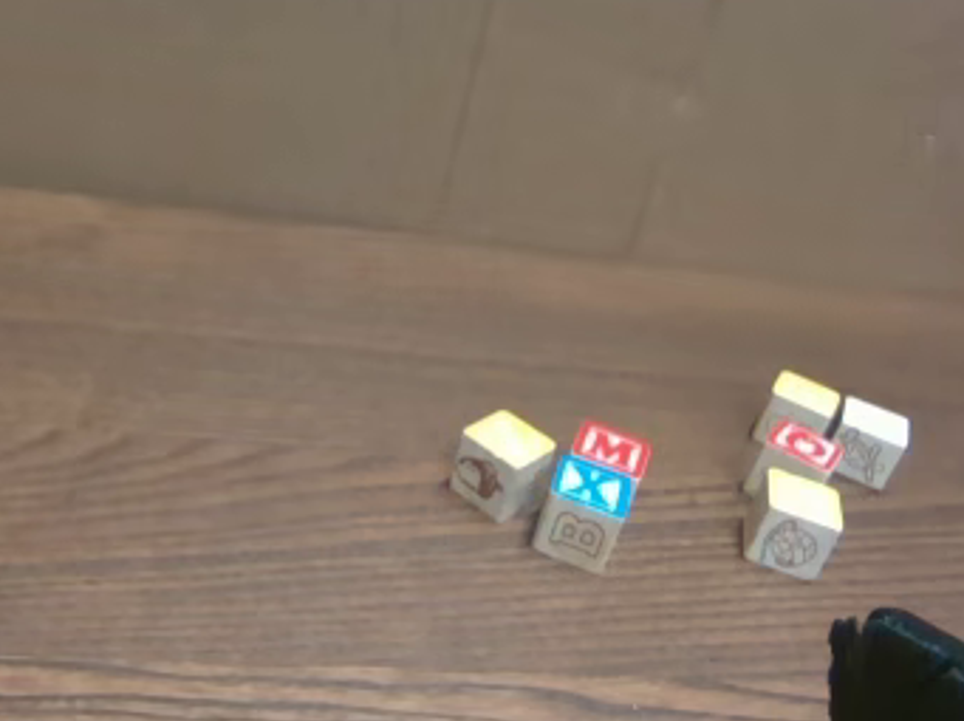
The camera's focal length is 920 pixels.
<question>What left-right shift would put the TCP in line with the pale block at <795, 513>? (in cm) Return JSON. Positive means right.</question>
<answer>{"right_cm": 18.1}</answer>
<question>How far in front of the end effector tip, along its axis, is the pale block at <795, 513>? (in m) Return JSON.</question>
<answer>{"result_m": 0.231}</answer>
